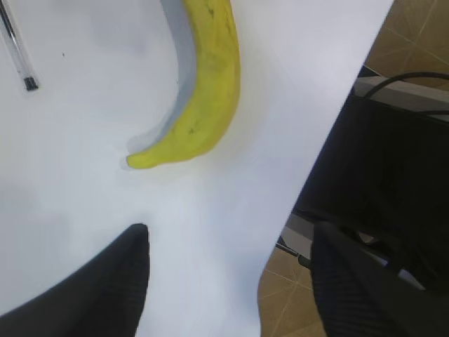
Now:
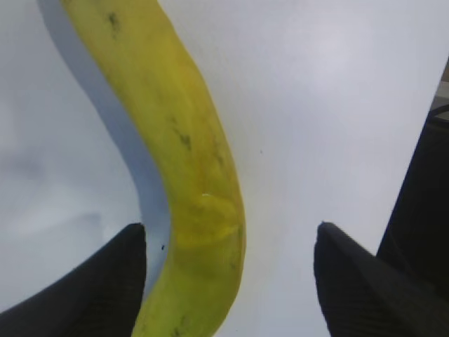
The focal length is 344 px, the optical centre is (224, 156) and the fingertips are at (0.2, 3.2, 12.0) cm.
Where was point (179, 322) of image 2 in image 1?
[194, 125]
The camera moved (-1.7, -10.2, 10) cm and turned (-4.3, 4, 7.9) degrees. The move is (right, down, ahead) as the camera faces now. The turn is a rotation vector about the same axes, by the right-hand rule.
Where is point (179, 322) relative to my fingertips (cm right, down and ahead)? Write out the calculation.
In image 1: (194, 125)
Lens distortion: small
Corrected for the turn = (194, 125) rotated by (4.3, -4, -7.9) degrees = (163, 105)
Parallax in y = 105 − 322 = -217 px
Pixels from centre = 105 − 156 = -51 px
Depth = (focal length × move down − pixels from centre × move ahead) / parallax = (344 × (-10.2) − (-51) × 10) / (-217) = (-3508.8 − (-510)) / (-217) = -2998.8 / (-217) = 13.8 cm
Right of the camera = (x − centre x) × depth / focal length = (179 − 224) × 13.8 / 344 = -1.8 cm
Down from the camera = (y − centre y) × depth / focal length = (322 − 156) × 13.8 / 344 = 6.7 cm
Offset = (right, down, depth) − fingertips = (-1.8, 6.7, 13.8) − (0.2, 3.2, 12.0) = (-2.0, 3.5, 1.8) cm
Between the fingers? no
